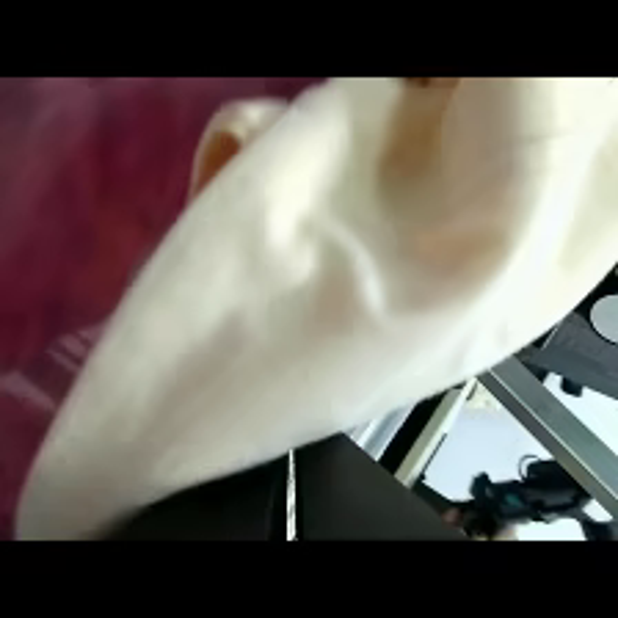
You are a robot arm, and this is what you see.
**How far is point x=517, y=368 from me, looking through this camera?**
Approximately 18.9 inches.

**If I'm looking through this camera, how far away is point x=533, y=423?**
Approximately 18.0 inches.

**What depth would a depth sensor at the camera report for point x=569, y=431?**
Approximately 17.9 inches.

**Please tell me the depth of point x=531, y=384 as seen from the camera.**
Approximately 18.7 inches.

